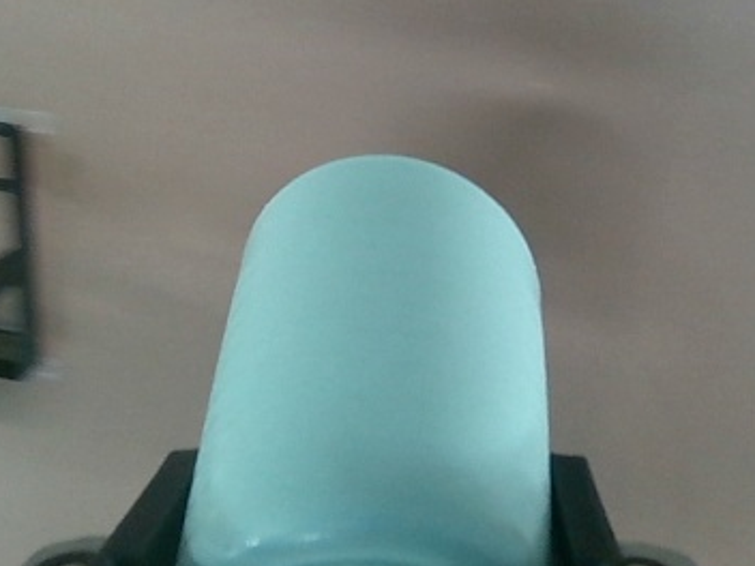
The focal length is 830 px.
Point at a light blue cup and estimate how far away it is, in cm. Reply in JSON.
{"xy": [363, 562], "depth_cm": 11.2}
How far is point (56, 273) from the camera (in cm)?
39.7
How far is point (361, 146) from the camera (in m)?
0.355
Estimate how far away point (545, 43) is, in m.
0.329
